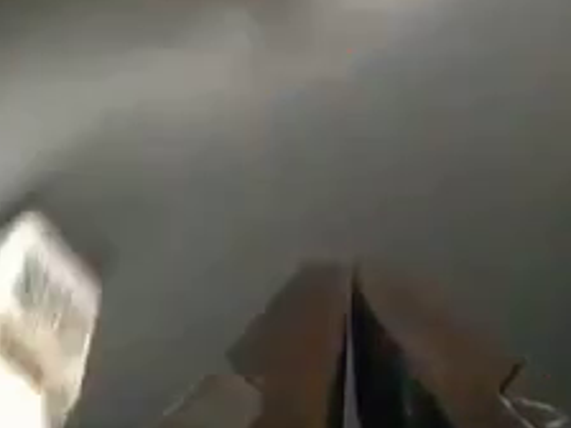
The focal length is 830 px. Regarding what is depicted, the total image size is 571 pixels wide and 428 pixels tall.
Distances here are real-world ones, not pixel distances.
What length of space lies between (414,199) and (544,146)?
0.179ft

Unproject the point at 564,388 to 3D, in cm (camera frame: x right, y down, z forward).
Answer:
(12.2, 7.6, 36.9)

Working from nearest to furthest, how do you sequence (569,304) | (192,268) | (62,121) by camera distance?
(62,121), (192,268), (569,304)

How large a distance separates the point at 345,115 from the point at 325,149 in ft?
0.049

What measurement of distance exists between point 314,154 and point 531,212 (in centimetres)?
9.2

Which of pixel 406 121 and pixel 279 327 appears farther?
pixel 406 121

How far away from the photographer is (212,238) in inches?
12.70

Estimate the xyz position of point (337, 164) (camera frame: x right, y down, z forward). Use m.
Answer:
(0.020, -0.019, 0.316)

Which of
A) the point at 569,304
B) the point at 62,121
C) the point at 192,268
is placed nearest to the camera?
the point at 62,121

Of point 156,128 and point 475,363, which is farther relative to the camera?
point 156,128

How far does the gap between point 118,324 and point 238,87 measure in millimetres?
108

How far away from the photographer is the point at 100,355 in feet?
1.108

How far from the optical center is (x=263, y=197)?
1.044 feet

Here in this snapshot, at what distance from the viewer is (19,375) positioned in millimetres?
230

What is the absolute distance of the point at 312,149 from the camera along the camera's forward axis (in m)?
0.313

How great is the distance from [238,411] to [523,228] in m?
0.288

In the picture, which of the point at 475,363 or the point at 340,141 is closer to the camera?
the point at 475,363

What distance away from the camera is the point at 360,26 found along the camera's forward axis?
0.296m

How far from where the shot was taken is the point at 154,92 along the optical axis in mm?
297

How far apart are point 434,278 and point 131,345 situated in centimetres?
12.6

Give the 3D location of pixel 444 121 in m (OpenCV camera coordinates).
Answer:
(0.061, -0.036, 0.314)

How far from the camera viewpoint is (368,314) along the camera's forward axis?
0.090 meters

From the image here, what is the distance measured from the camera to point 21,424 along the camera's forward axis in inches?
9.02
